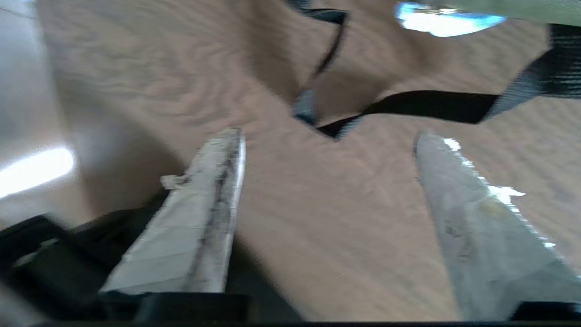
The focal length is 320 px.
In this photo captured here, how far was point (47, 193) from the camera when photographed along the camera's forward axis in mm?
823

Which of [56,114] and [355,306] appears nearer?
[355,306]

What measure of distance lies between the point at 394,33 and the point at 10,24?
0.646 meters

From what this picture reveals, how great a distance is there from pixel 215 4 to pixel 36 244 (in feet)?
1.065

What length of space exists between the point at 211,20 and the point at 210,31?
0.012 meters

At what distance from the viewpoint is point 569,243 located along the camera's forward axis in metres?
0.279

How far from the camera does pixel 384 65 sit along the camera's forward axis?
290 mm

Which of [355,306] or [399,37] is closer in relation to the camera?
[399,37]

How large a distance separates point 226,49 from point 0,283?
12.75 inches

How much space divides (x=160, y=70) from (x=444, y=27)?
383 millimetres

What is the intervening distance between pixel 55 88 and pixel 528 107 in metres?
0.709

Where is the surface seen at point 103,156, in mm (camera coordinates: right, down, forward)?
(-354, -13, 616)

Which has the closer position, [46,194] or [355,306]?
[355,306]

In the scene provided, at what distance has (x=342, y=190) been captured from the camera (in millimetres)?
378

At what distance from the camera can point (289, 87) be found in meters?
0.351

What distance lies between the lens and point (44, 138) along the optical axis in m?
0.692

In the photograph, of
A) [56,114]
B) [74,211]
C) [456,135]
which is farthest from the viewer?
[74,211]

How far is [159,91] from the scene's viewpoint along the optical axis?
45.7 cm

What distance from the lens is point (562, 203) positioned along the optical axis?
0.878 ft

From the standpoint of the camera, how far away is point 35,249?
0.348 meters

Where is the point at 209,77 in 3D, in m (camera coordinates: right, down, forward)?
(-0.100, -0.107, 0.399)

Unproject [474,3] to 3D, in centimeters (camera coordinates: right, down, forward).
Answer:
(7.5, -6.5, 12.6)

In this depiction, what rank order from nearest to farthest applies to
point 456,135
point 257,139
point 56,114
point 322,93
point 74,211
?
1. point 456,135
2. point 322,93
3. point 257,139
4. point 56,114
5. point 74,211
